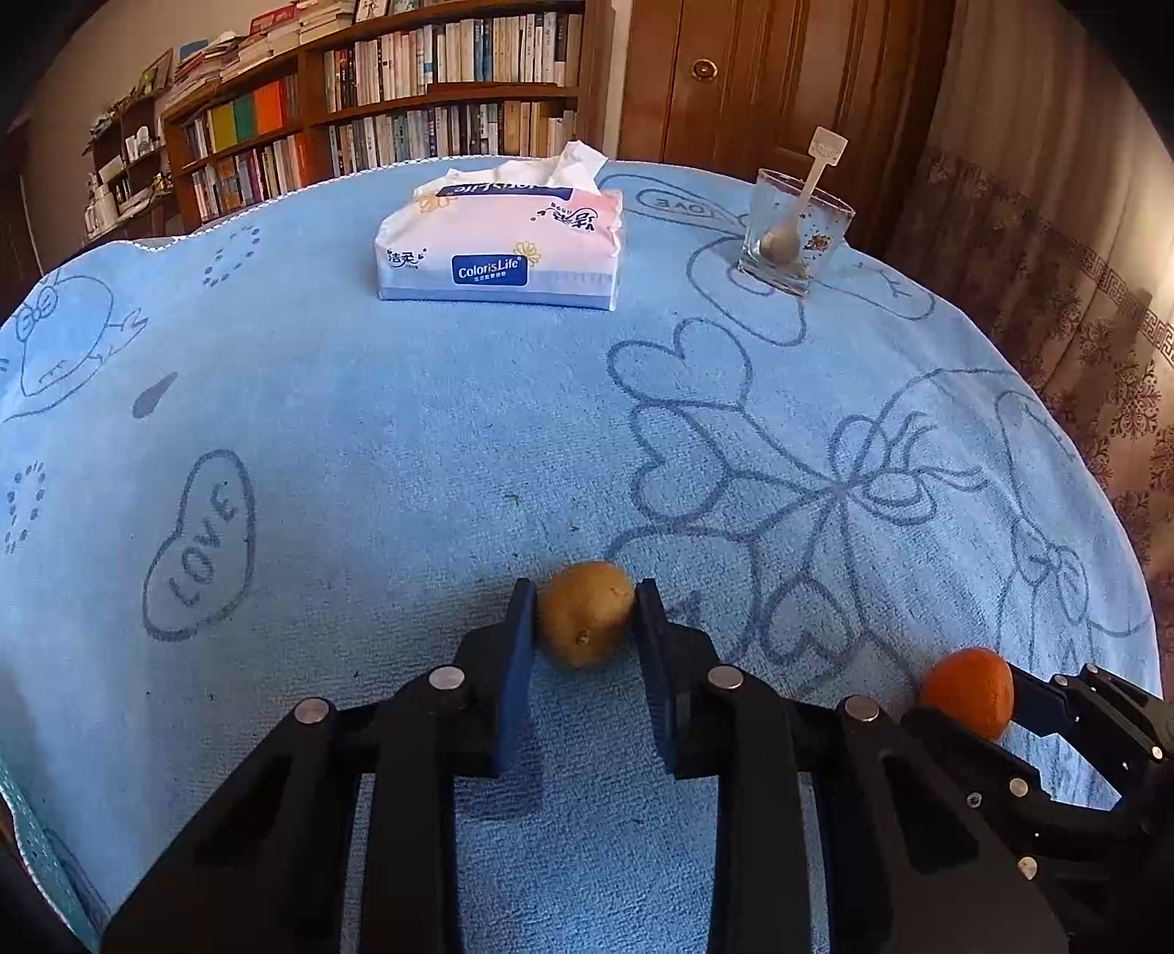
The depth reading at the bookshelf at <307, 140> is 865 mm.
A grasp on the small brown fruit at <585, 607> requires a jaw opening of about 24 mm.
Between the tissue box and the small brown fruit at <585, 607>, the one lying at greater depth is the tissue box.
